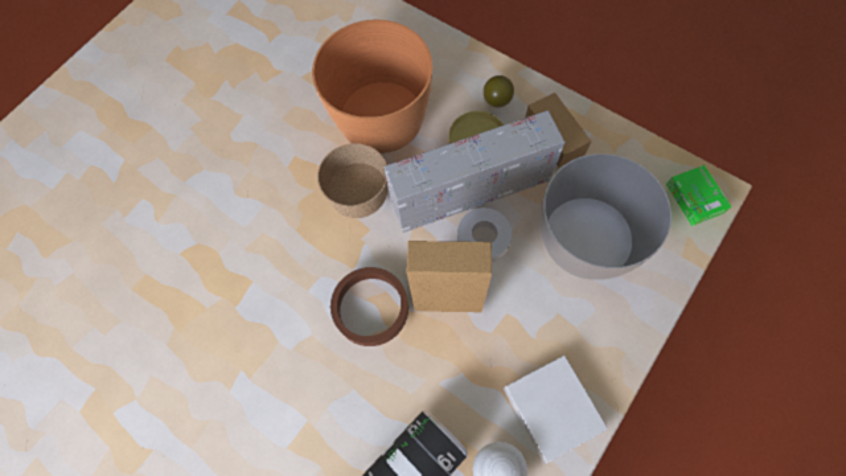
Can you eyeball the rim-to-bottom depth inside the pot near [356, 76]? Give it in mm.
around 105 mm
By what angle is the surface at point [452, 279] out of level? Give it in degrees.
around 89 degrees
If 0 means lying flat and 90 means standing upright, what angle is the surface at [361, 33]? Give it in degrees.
around 85 degrees
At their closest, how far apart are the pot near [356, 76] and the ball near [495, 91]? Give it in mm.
around 78 mm
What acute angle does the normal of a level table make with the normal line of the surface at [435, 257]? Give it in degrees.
around 0 degrees
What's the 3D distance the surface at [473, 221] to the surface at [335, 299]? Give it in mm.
around 195 mm
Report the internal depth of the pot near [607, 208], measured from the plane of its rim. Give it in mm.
around 87 mm
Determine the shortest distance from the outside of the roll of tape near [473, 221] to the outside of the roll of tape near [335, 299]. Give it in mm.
around 87 mm
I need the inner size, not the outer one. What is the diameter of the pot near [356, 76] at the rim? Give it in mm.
around 142 mm
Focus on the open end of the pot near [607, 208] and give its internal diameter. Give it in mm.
around 136 mm
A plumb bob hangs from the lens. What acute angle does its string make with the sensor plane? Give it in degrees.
around 69 degrees
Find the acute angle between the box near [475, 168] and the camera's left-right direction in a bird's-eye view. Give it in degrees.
around 20 degrees
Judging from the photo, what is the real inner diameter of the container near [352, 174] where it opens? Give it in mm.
around 85 mm
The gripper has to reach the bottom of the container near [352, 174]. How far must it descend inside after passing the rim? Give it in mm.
around 41 mm
